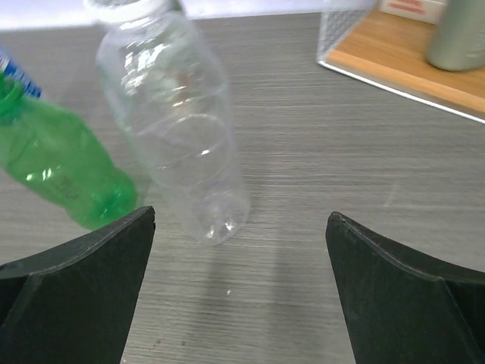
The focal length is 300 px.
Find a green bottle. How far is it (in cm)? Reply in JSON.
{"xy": [51, 153], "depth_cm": 19.4}
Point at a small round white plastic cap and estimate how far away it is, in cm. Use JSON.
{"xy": [110, 14], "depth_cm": 11.1}
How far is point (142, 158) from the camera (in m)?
0.161
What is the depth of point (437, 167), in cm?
27.7
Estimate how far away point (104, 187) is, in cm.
25.0
